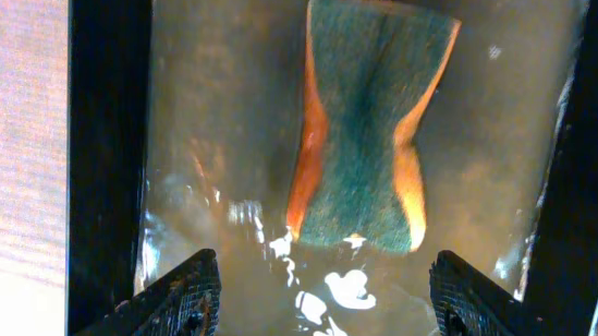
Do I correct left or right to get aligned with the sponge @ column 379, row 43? right
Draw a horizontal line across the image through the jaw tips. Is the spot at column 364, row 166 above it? yes
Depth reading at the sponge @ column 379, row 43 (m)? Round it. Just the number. 0.11
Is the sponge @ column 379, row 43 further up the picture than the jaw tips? yes
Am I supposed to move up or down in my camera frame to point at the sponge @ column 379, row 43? up
